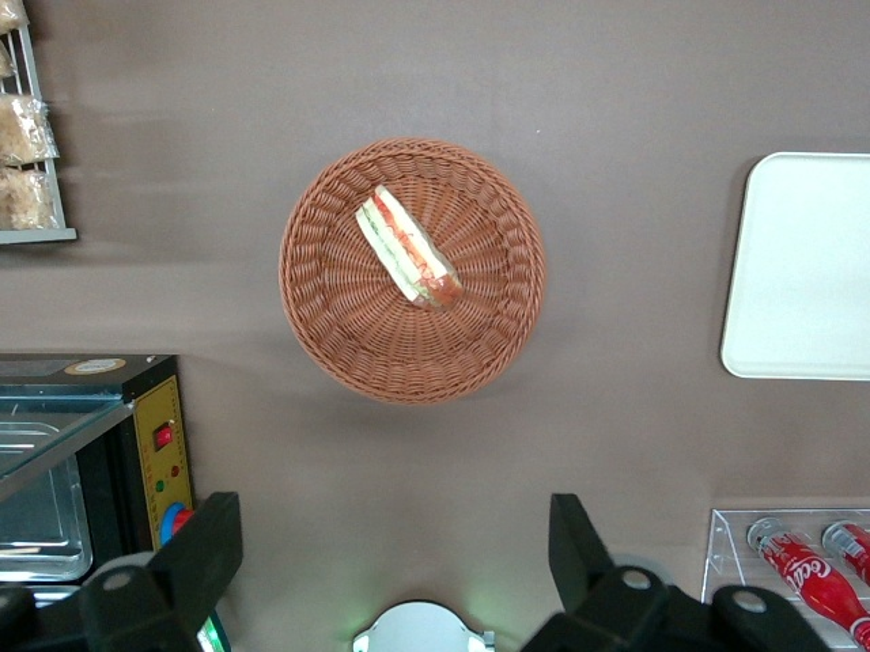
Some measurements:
| gripper advance needed to reach the sandwich | 37.7 centimeters |
